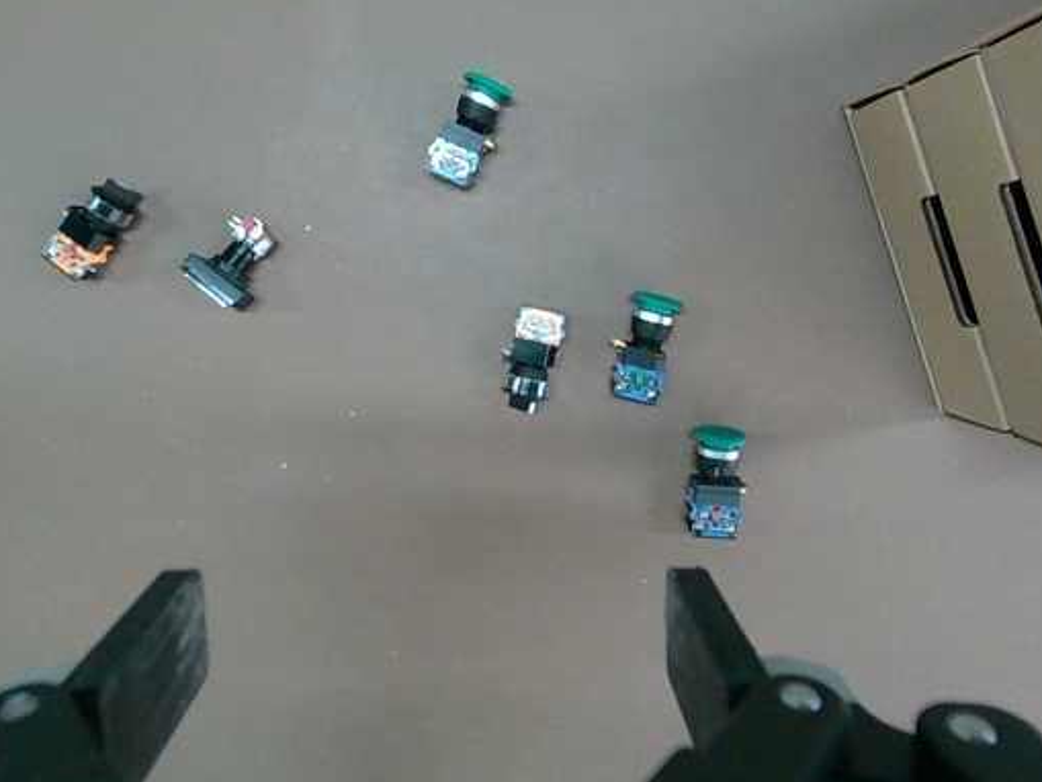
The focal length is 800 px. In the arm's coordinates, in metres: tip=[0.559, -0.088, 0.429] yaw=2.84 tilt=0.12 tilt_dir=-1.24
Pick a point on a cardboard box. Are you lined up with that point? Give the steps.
Cardboard box: pixel (1022, 154)
Where the gripper would land: (508, 380)
Error right in the image ~ 0.270 m
Error up in the image ~ 0.131 m
Image right, in the arm's axes = (cos(yaw), sin(yaw)) = (cos(2.84), sin(2.84)) = (-0.955, 0.297)
Image up, in the arm's axes = (-sin(yaw), cos(yaw)) = (-0.297, -0.955)
Move = error right * image right + error up * image up = 0.270 * (-0.955, 0.297) + 0.131 * (-0.297, -0.955) = (-0.297, -0.045) m
New position = tip + move = (0.559, -0.088) + (-0.297, -0.045) = (0.262, -0.133) m
Length of the move = sqrt((-0.297)**2 + (-0.045)**2) = 0.300 m
Lined up (within 0.02 m)? 0.300 >= 0.02, so no
